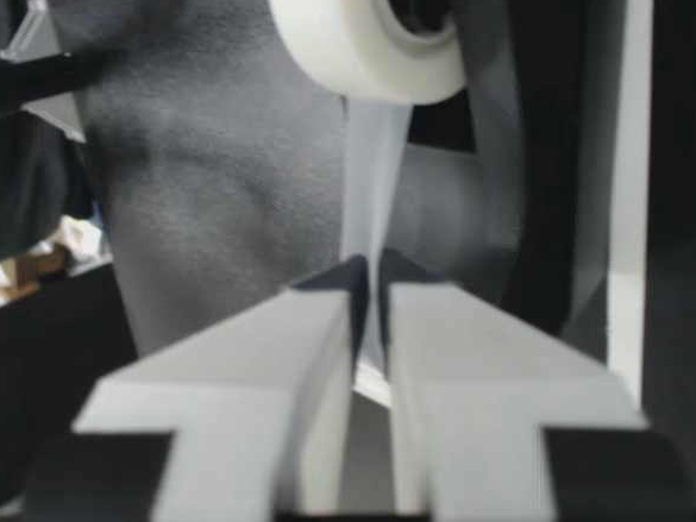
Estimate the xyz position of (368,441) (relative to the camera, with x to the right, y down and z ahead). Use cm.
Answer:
(0.8, 7.3, 30.3)

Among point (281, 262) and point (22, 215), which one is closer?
point (281, 262)

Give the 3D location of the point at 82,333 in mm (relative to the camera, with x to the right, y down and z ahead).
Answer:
(-497, 136, 1416)

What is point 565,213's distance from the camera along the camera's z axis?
6.42 inches

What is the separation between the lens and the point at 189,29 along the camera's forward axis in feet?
0.951

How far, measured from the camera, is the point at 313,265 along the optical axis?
286 mm

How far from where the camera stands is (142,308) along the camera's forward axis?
43.3cm

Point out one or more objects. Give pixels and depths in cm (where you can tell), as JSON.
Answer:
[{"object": "roll", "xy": [362, 37], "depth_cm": 13.5}, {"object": "free tape strip", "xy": [374, 177]}]

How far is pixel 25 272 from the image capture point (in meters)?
2.264

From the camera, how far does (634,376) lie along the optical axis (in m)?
0.192

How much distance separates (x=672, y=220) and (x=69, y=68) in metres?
0.312

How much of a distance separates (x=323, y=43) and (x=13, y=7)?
2.092 feet

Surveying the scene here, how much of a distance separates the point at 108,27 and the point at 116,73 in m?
0.020

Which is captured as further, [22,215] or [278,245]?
[22,215]

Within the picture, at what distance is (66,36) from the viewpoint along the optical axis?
373mm

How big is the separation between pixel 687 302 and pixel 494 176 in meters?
0.058

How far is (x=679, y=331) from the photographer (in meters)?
0.178

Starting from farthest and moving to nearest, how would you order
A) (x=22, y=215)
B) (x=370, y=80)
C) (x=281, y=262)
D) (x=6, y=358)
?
(x=6, y=358) → (x=22, y=215) → (x=281, y=262) → (x=370, y=80)
